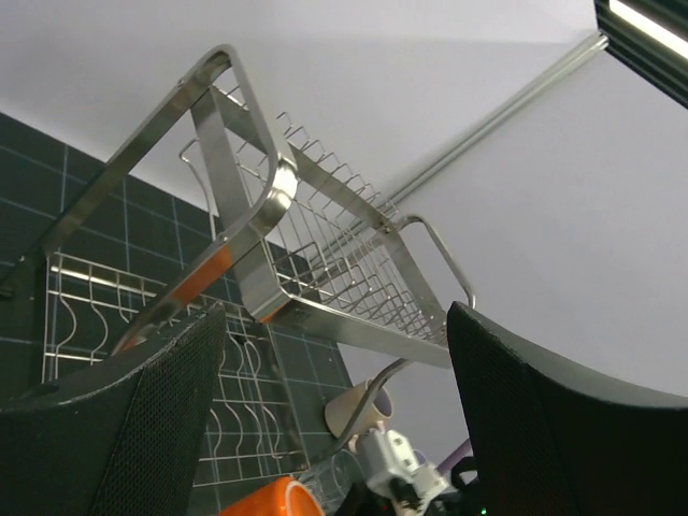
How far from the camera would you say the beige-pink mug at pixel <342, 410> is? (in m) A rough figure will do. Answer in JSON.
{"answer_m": 0.84}

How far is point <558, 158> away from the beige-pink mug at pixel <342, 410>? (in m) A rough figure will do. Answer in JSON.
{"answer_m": 0.73}

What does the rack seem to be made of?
It seems to be made of shiny metal.

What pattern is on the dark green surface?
A grid of pale lines

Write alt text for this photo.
A tilted view between two dark gripper fingers shows a two-tier dish rack, an orange object and a pale mug.

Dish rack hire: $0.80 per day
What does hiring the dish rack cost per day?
$0.80

